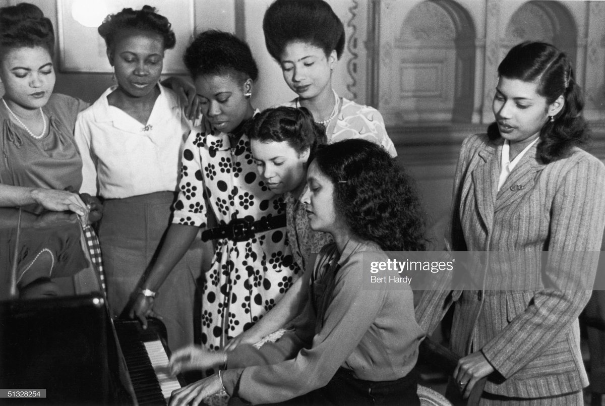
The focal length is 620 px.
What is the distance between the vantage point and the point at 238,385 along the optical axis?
1.17m

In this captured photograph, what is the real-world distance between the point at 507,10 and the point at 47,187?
131 centimetres

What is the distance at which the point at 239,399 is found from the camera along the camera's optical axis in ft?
4.20

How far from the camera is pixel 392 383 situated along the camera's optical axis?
126 centimetres

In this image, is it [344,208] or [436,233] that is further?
[436,233]

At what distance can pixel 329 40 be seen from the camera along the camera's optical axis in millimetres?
1546

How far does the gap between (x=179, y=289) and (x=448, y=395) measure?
2.51 ft

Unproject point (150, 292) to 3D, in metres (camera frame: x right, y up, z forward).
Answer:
(-0.41, -0.24, 1.68)

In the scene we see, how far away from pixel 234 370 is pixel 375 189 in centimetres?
45

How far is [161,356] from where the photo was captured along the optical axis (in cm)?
138

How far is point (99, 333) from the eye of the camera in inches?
47.2

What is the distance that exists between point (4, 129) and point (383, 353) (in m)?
1.03

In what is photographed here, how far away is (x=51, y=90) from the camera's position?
1509mm

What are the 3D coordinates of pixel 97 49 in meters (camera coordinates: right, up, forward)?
(-0.51, 0.38, 1.54)

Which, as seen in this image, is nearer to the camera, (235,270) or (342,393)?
(342,393)

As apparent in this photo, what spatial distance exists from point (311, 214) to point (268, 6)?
2.09 ft

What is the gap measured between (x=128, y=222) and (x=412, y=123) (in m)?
0.83

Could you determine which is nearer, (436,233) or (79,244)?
(79,244)

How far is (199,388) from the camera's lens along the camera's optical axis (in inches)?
45.9

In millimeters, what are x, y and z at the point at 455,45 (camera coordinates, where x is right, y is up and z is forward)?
(432, 447, 1743)

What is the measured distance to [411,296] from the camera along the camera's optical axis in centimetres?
122
